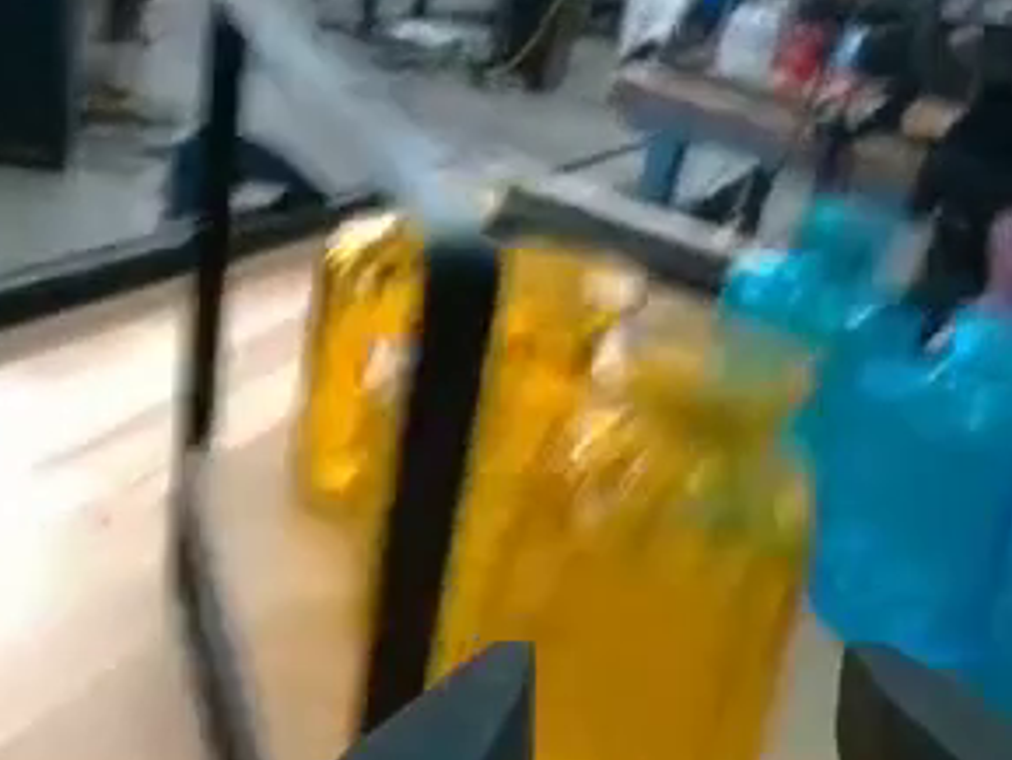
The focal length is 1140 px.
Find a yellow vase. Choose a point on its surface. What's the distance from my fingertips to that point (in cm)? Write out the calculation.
Where the fingertips would meet: at (704, 694), depth ≈ 11.0 cm
Yellow vase: at (649, 541), depth ≈ 20.9 cm
Forward = object depth − fingertip depth = 20.9 − 11.0 = 9.9 cm
Right of the fingertips ≈ -0.1 cm
Down from the fingertips ≈ -1.1 cm
Straight-line distance = √(forward² + right² + down²) = √(9.9² + (-0.1)² + (-1.1)²) = 10.0 cm
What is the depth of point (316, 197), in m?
0.683
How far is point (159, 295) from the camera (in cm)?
56.2
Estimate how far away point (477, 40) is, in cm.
517.3
